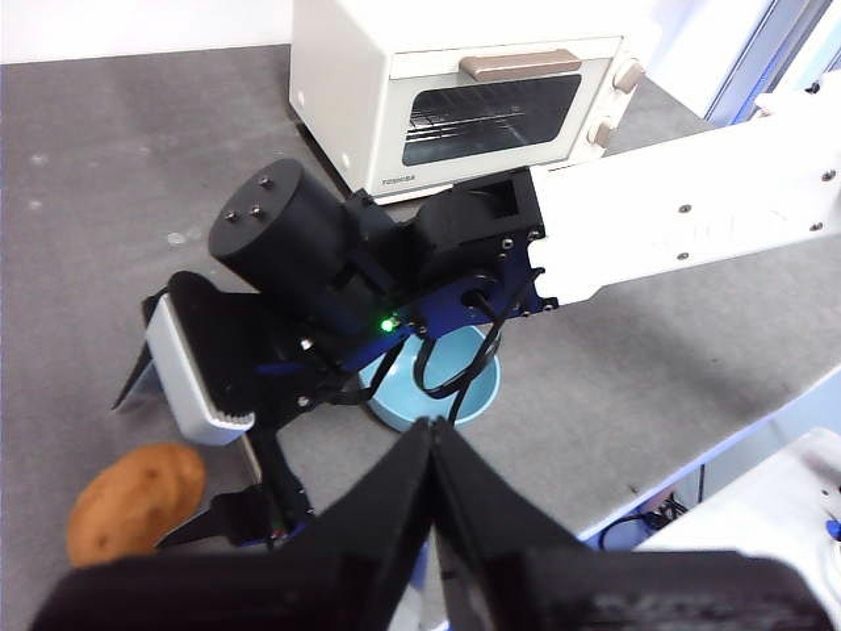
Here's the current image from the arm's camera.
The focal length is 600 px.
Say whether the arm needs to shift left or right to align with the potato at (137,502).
left
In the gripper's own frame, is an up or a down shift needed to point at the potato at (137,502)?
down
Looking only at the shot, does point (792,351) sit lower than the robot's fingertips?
no
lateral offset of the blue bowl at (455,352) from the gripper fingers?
right by 22 mm
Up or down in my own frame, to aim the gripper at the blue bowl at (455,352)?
down
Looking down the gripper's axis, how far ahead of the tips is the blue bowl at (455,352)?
382 mm
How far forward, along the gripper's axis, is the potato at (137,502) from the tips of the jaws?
201 mm
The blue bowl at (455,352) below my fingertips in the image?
no
